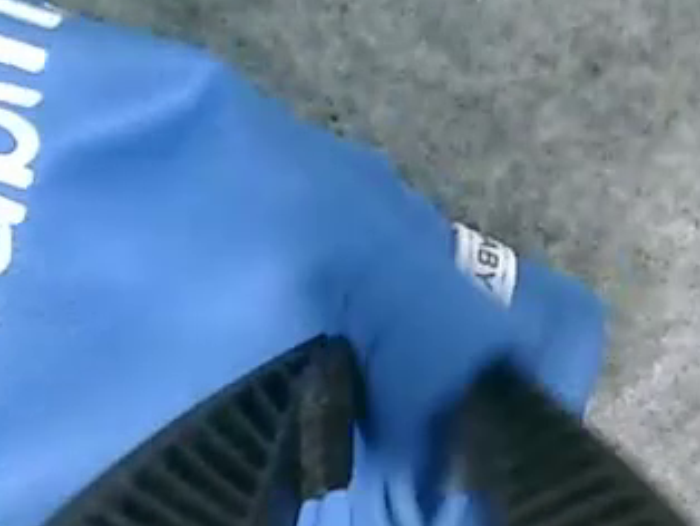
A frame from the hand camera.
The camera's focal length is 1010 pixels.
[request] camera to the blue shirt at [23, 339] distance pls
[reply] 15 centimeters
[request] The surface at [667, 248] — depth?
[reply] 18 centimeters
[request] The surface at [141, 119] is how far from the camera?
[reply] 14 centimeters
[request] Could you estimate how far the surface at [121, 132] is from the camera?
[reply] 14 centimeters
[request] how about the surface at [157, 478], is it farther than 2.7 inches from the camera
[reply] yes
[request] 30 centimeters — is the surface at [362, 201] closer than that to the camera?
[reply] yes
